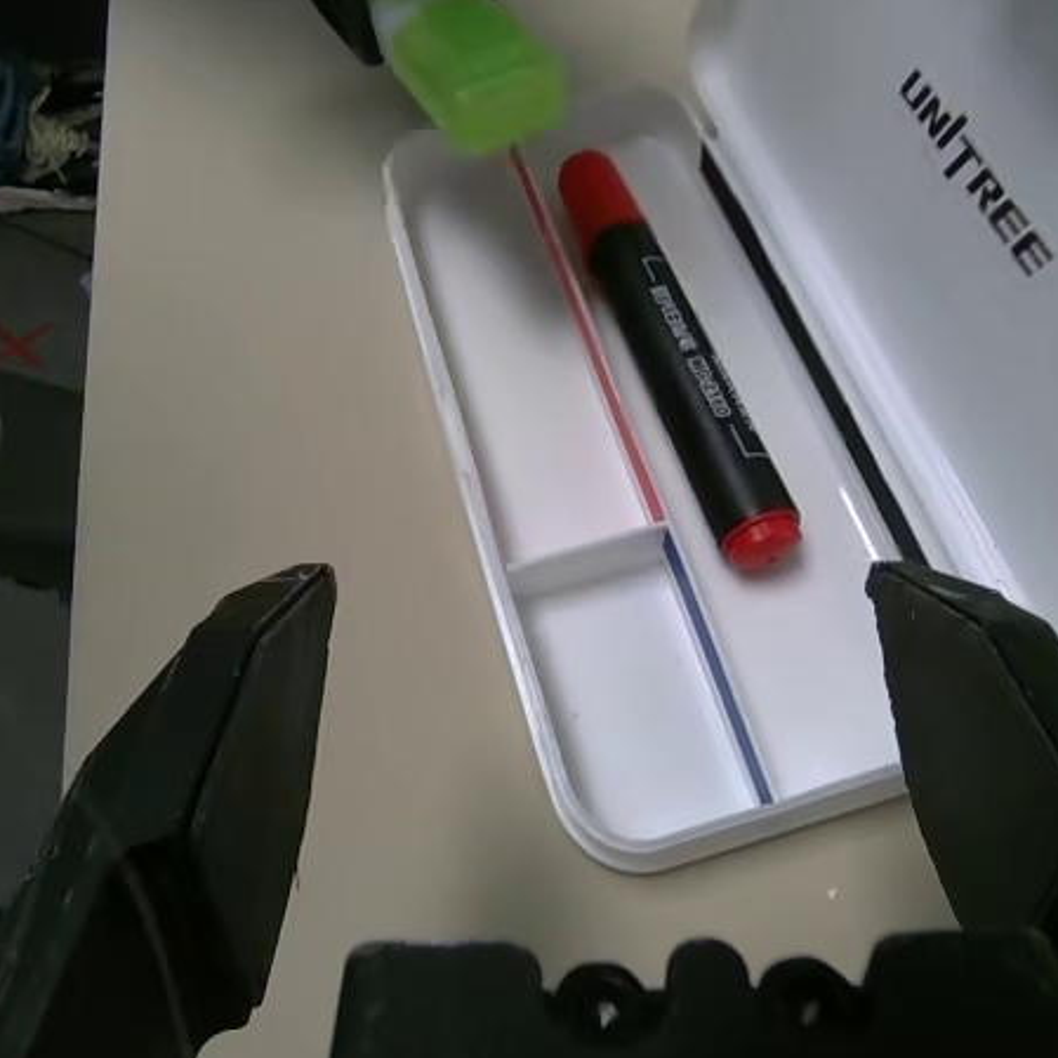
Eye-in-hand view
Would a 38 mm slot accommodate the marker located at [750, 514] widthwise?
Yep
